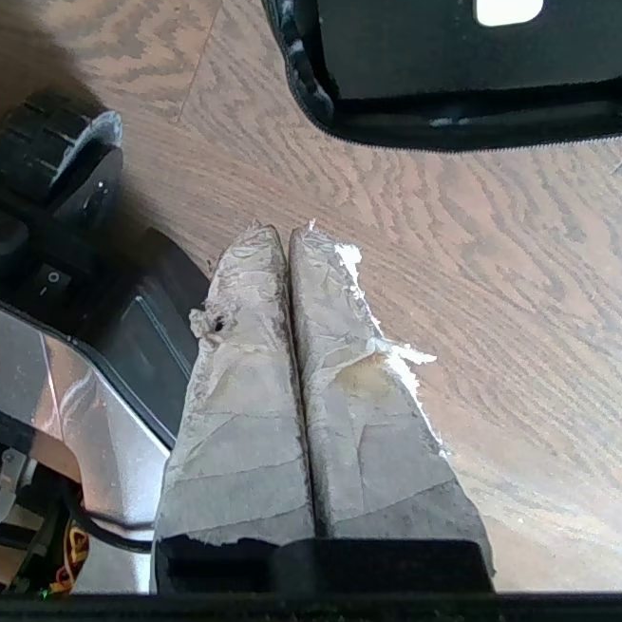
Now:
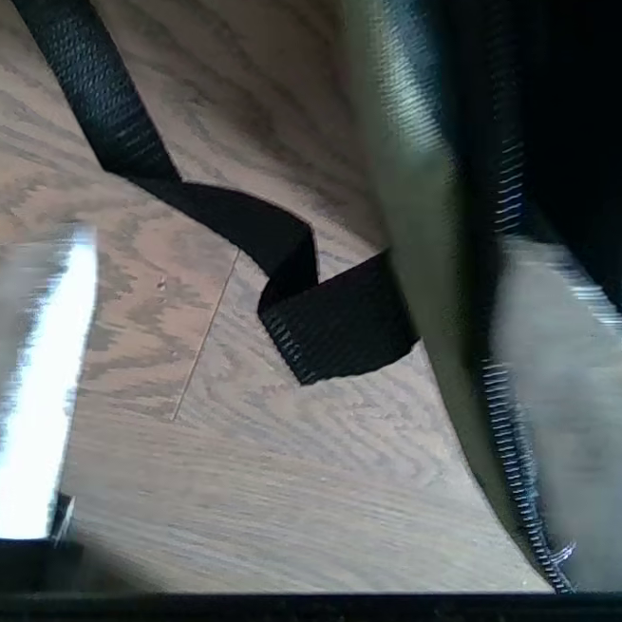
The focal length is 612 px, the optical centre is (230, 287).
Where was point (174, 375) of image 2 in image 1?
[179, 84]
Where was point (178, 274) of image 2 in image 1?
[187, 2]
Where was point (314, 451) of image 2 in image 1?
[266, 163]
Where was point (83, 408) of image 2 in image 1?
[121, 106]
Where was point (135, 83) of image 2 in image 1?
out of view
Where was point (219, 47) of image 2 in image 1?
out of view
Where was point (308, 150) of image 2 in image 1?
out of view
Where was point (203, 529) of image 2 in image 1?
[190, 226]
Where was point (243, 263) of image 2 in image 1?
out of view
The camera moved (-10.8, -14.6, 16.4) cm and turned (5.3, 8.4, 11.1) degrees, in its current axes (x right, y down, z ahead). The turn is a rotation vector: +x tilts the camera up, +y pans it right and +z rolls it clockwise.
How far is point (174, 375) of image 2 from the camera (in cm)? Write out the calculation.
Match in image 1: (179, 84)
Lens distortion: small
Corrected for the turn = (179, 84) rotated by (-5.3, -8.4, -11.1) degrees = (57, 162)
Parallax in y = 162 - 375 = -213 px
Pixels from centre = 162 - 287 = -125 px
Depth = (focal length · move down - pixels from centre · move ahead) / parallax = (612 · (-14.6) - (-125) · 16.4) / (-213) = (-8935.2 - (-2050)) / (-213) = -6885.2 / (-213) = 32.3 cm
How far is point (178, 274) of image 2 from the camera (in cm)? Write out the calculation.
Match in image 1: (187, 2)
Lens distortion: small
Corrected for the turn = (187, 2) rotated by (-5.3, -8.4, -11.1) degrees = (50, 83)
Parallax in y = 83 - 274 = -191 px
Pixels from centre = 83 - 287 = -204 px
Depth = (focal length · move down - pixels from centre · move ahead) / parallax = (612 · (-14.6) - (-204) · 16.4) / (-191) = (-8935.2 - (-3345.6)) / (-191) = -5589.6 / (-191) = 29.3 cm
